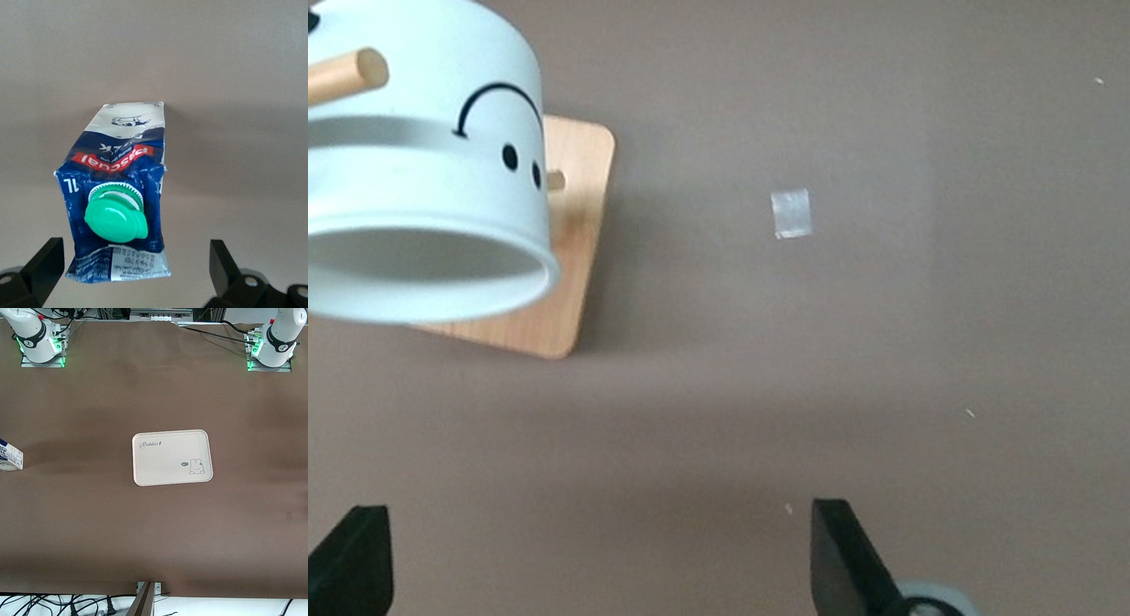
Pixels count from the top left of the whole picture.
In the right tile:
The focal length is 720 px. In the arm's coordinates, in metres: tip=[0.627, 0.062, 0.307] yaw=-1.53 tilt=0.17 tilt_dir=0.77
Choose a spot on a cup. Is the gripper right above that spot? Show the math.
Cup: pixel (408, 177)
Going straight down, the gripper lands at: (690, 359)
Error right in the image ≈ -0.058 m
Error up in the image ≈ 0.084 m
Image right, in the arm's axes = (cos(yaw), sin(yaw)) = (cos(-1.53), sin(-1.53)) = (0.041, -0.999)
Image up, in the arm's axes = (-sin(yaw), cos(yaw)) = (0.999, 0.041)
Move = error right × image right + error up × image up = -0.058 × (0.041, -0.999) + 0.084 × (0.999, 0.041) = (0.082, 0.061) m
Goal = tip + move = (0.627, 0.062) + (0.082, 0.061) = (0.709, 0.123) m
Distance to move = √(0.082² + 0.061²) = 0.102 m
Lined up (within 0.02 m)? 0.102 ≥ 0.02, so no
